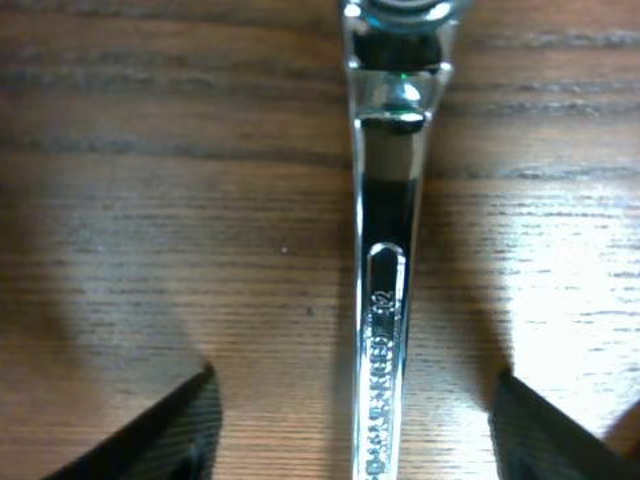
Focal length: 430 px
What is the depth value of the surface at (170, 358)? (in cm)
Roughly 9.7 cm
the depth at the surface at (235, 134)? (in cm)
Roughly 7.2 cm
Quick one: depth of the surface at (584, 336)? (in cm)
Roughly 8.5 cm
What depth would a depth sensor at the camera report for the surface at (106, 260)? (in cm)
Roughly 8.6 cm
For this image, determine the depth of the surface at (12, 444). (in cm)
Roughly 11.5 cm
